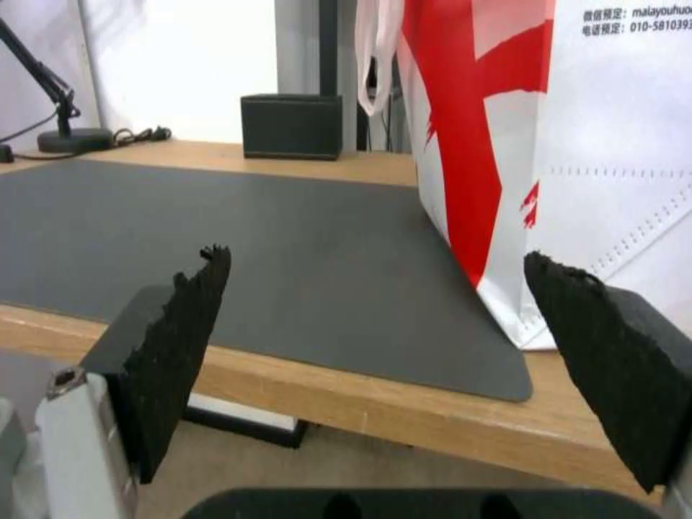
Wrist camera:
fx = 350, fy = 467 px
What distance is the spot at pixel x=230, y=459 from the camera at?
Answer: About 121.5 centimeters.
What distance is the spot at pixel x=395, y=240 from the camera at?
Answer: About 41.2 centimeters.
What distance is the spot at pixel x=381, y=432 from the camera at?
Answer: About 22.7 centimeters.
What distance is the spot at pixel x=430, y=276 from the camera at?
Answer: About 34.4 centimeters.
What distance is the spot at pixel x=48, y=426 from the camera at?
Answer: About 6.2 centimeters.
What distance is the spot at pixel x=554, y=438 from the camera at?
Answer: About 19.9 centimeters.
